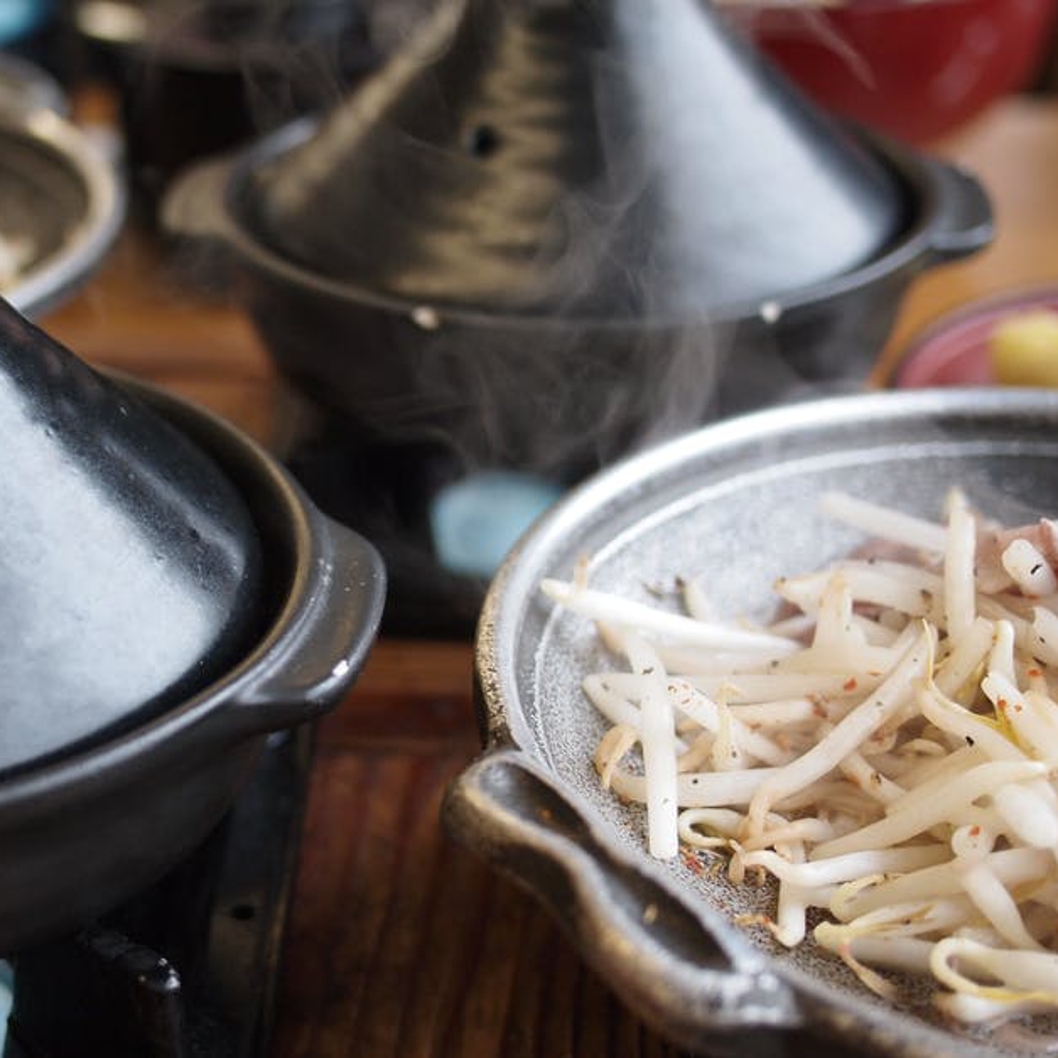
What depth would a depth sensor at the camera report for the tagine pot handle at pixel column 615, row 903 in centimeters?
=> The tagine pot handle at pixel column 615, row 903 sits about 43.7 cm away.
